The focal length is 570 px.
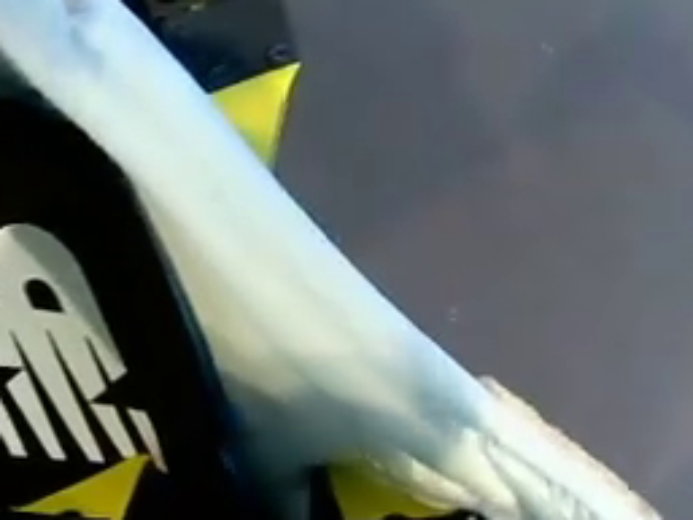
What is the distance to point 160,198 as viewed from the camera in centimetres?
6.3

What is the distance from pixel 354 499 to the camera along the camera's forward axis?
0.277ft

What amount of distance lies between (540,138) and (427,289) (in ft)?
0.208

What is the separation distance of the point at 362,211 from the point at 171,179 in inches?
3.70

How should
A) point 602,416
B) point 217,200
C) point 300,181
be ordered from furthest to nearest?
point 602,416 → point 300,181 → point 217,200

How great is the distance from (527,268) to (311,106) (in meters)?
0.078

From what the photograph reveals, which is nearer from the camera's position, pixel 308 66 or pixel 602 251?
pixel 308 66

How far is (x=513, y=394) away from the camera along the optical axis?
160mm

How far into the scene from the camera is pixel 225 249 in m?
0.067

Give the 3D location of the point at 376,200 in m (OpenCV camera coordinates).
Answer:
(0.008, -0.016, 0.154)

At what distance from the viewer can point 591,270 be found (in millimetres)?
172

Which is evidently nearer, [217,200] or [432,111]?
[217,200]

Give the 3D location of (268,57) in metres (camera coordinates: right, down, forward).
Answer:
(-0.011, -0.031, 0.084)

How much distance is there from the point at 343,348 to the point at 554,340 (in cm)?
11.2

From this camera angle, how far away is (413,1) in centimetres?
16.6

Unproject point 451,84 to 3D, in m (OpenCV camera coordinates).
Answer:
(0.033, -0.052, 0.165)

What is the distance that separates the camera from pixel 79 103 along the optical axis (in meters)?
0.055

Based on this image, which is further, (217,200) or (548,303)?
(548,303)

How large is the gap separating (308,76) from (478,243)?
0.067 meters

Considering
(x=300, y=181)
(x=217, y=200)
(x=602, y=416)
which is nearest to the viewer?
(x=217, y=200)

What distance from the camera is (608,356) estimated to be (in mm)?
171

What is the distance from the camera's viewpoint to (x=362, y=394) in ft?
0.255
